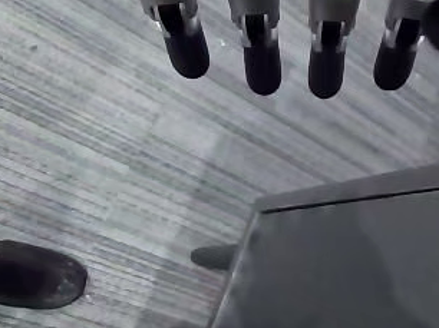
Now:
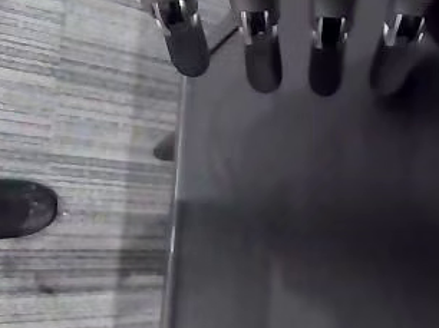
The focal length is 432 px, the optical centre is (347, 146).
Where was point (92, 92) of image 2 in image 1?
[154, 184]
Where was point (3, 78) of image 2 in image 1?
[83, 156]
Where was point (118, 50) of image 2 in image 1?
[192, 155]
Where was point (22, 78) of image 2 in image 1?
[100, 159]
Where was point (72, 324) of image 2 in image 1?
out of view
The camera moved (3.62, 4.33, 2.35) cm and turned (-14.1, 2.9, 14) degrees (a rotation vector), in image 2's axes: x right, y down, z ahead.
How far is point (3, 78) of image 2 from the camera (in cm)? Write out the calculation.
Same point in image 1: (83, 156)
Lens distortion: small
Without the rotation = (83, 156) rotated by (14.1, -2.9, -14) degrees = (48, 118)
Disparity in x = 48 - 3 = 45 px
Pixels from centre = 48 - 347 = -299 px
Depth = (focal length * move right - pixels from centre * move ahead) / disparity = (432 * 3.62 - (-299) * 2.35) / 45 = (1563.84 - (-702.65)) / 45 = 2266.49 / 45 = 50.4 cm
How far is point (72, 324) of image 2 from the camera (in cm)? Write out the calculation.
Same point in image 1: out of view, so can't triangulate
Estimated depth ~ 52.2 cm
